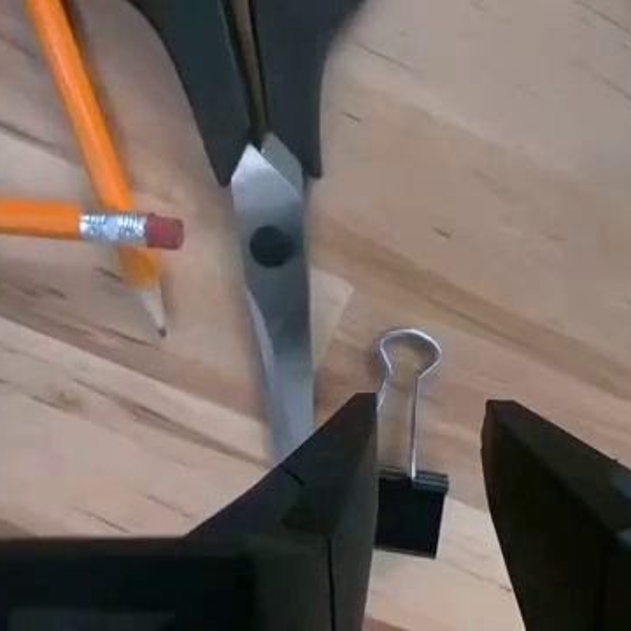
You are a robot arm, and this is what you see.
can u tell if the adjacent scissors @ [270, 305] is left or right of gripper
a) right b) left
b
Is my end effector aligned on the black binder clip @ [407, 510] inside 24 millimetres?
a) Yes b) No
b
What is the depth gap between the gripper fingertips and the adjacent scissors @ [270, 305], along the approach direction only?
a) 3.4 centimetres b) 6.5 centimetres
a
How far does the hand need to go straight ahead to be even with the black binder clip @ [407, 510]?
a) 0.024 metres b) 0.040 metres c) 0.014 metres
a
